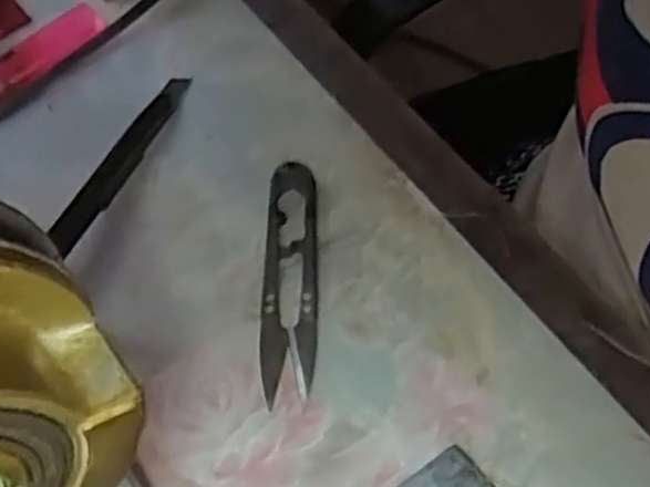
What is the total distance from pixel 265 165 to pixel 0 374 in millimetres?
229

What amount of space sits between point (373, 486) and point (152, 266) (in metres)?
0.13

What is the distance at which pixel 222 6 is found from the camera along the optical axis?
1.358ft

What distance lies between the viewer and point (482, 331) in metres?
0.32

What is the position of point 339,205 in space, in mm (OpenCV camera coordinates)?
(6, -16, 356)

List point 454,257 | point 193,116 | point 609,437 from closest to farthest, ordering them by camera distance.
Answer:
point 609,437
point 454,257
point 193,116

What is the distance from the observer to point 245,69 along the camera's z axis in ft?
1.30

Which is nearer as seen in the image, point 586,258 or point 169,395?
point 169,395

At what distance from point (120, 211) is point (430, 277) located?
135 mm

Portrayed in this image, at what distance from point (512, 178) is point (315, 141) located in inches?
6.94

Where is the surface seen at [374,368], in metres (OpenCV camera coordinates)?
(0.019, 0.048, 0.321)

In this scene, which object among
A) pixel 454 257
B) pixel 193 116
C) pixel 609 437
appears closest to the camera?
pixel 609 437

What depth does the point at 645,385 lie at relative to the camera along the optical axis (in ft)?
1.01

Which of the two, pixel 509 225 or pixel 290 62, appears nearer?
pixel 509 225

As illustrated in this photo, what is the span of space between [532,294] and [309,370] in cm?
9.3

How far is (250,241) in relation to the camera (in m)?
0.35

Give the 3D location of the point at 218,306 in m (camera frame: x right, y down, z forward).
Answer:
(-0.043, 0.025, 0.339)

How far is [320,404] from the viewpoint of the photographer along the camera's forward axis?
0.31 metres

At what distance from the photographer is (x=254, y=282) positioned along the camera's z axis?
0.34m

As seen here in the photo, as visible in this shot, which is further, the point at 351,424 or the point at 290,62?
the point at 290,62

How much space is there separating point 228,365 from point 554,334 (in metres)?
0.13

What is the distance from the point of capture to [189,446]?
1.018 ft

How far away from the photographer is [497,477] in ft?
0.97
